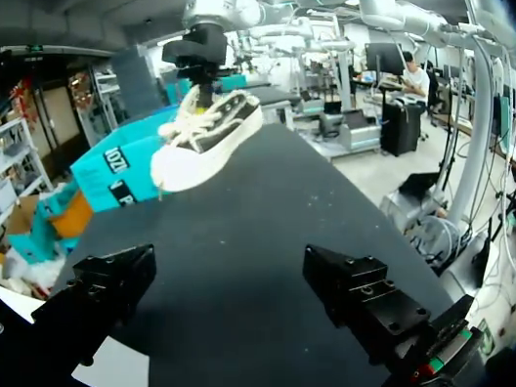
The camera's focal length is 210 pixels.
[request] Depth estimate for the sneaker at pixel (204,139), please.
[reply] 28.4 centimetres
